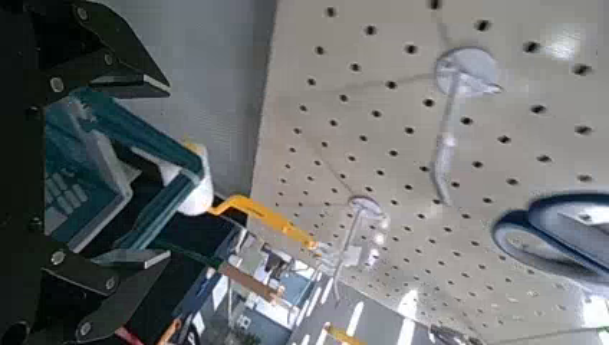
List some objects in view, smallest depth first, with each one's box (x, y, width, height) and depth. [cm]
1. white pegboard hook: [431, 47, 72, 159], 19.2 cm
2. white pegboard: [253, 0, 356, 342], 24.9 cm
3. white pegboard hook: [333, 196, 58, 109], 33.2 cm

